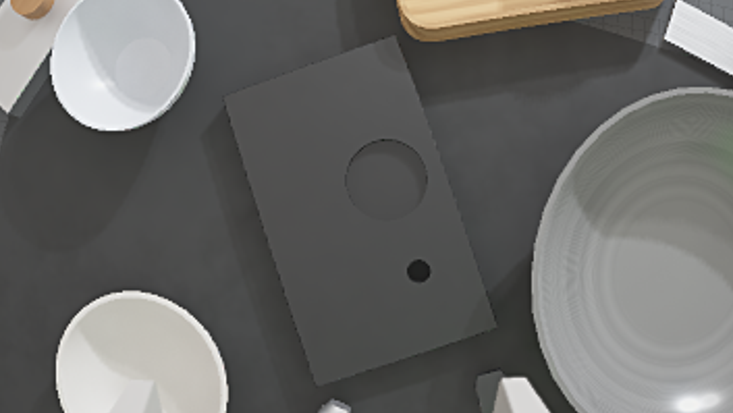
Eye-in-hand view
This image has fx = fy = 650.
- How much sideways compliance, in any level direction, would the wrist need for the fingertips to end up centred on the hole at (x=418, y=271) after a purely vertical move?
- about 2.6 cm
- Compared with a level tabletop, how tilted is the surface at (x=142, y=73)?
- about 0 degrees
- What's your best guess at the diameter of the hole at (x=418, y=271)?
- about 1.2 cm
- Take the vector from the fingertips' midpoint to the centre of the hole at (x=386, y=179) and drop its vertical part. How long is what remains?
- about 6.2 cm
